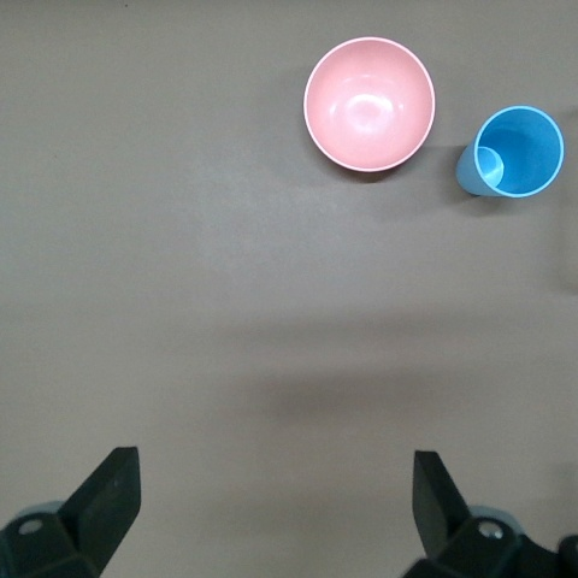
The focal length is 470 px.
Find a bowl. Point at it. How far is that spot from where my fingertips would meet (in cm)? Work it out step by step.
Where the fingertips would meet: at (280, 460), depth ≈ 16.4 cm
Bowl: at (369, 101), depth ≈ 52.0 cm
Ahead = object depth − fingertip depth = 52.0 − 16.4 = 35.6 cm
Right of the fingertips ≈ 7.5 cm
Down from the fingertips ≈ -27.2 cm
Distance = √(ahead² + right² + down²) = √(35.6² + 7.5² + (-27.2)²) = 45.4 cm
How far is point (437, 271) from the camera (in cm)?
54.9
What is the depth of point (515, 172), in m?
0.506
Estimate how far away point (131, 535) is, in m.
0.579
